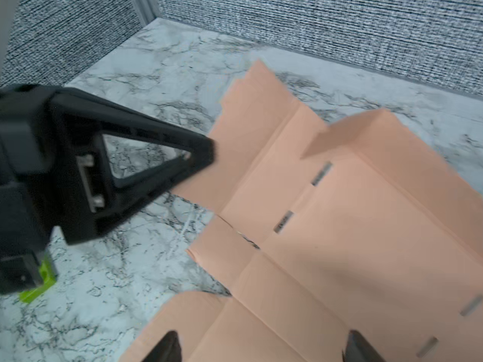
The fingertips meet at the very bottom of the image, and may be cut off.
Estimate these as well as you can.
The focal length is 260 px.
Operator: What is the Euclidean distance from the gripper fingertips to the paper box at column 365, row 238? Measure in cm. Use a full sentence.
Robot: The gap from the gripper tips to the paper box at column 365, row 238 is around 12.1 centimetres.
